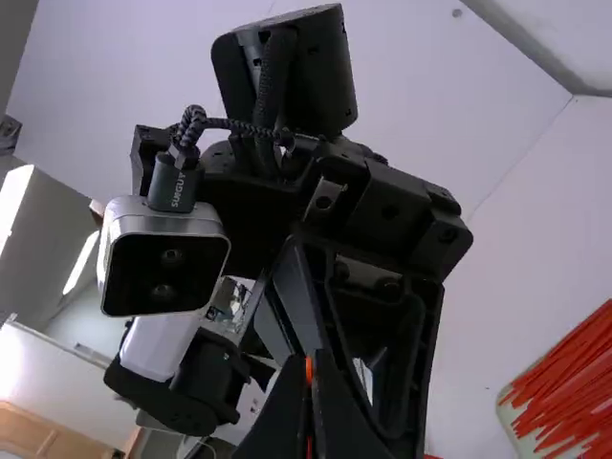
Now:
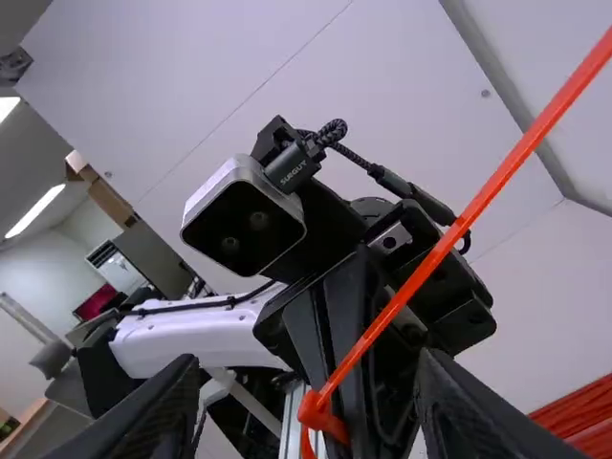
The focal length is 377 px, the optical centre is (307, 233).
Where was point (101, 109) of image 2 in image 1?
[94, 149]
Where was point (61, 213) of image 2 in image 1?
hidden
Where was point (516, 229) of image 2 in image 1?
[529, 142]
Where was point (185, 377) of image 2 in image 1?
on the gripper
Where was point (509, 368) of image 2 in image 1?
[551, 282]
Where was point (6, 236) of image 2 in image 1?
[63, 293]
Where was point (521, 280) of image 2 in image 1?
[545, 192]
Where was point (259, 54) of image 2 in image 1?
hidden
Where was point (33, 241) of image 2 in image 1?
[85, 293]
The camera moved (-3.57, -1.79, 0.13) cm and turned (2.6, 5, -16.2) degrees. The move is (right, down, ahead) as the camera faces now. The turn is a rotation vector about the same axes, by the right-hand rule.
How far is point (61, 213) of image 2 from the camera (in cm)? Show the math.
Match in image 1: hidden, so can't triangulate
Depth by eye ~ 461.9 cm
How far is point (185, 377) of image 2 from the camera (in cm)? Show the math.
Match in image 1: it moves with the camera, so can't triangulate
Depth by eye ~ 8.5 cm
